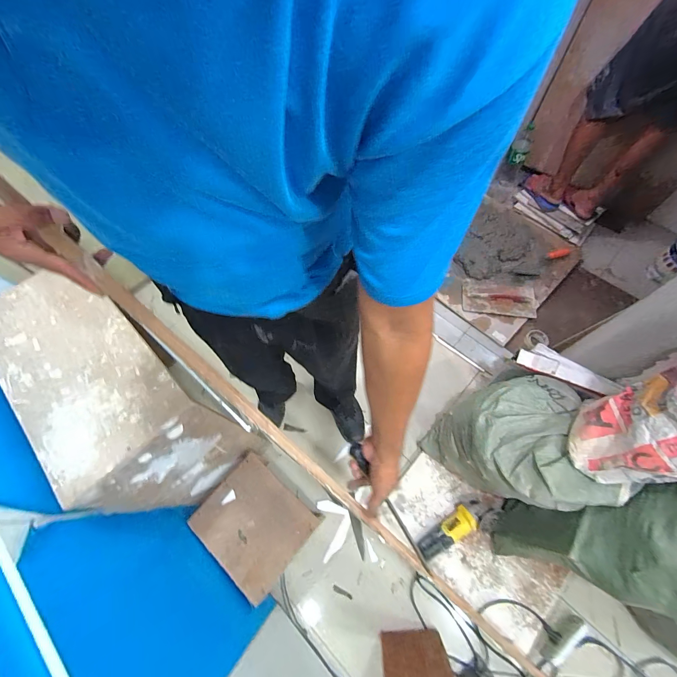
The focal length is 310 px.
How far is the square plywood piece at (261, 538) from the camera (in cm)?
95.6
